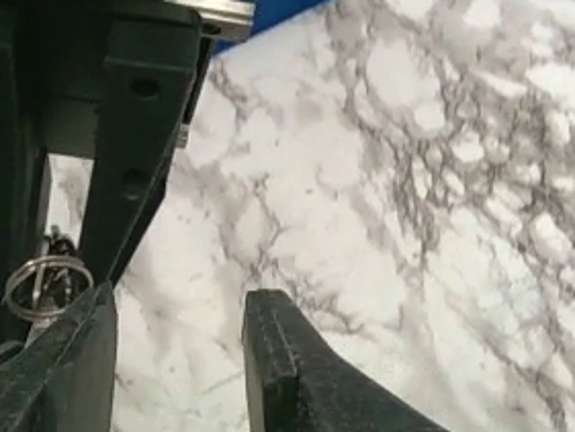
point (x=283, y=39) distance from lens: 69 cm
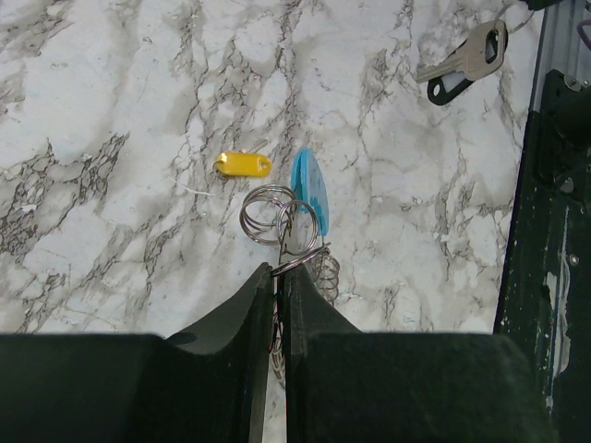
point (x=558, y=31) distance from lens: 55 cm
